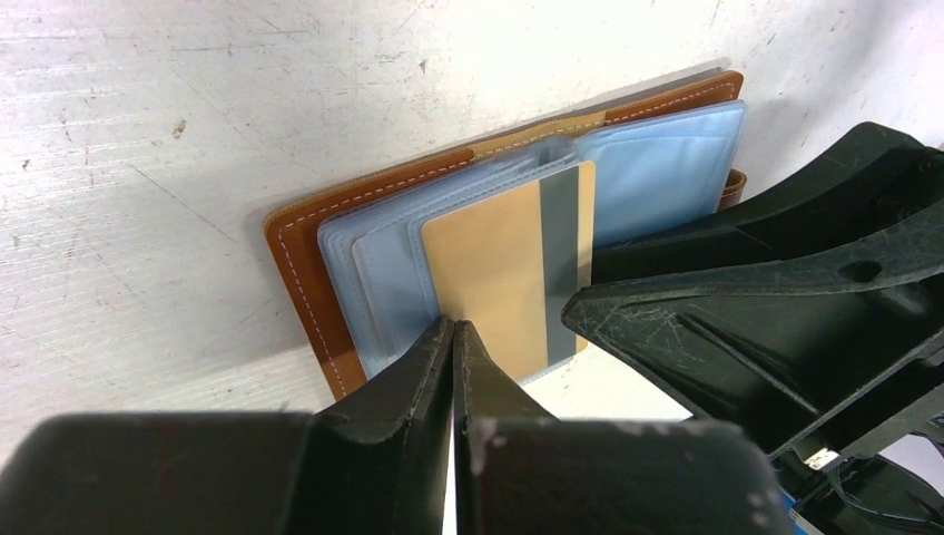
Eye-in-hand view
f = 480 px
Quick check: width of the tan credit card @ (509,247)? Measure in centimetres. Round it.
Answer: 5 centimetres.
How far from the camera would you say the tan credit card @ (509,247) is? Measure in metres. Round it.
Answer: 0.14 metres.
